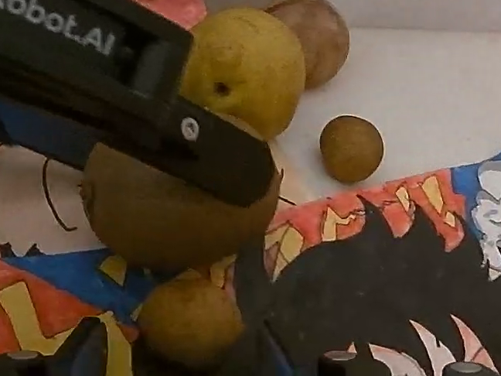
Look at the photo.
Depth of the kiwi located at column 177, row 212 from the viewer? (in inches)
Looks like 6.4 in.
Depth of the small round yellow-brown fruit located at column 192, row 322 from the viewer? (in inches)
Looks like 6.3 in.
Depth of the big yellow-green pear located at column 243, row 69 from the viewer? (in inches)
Looks like 8.2 in.
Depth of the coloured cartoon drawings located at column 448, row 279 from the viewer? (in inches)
Looks like 8.1 in.
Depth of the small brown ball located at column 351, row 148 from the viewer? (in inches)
Looks like 8.9 in.
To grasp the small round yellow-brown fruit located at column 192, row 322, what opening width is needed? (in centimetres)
It's about 2.8 cm across.
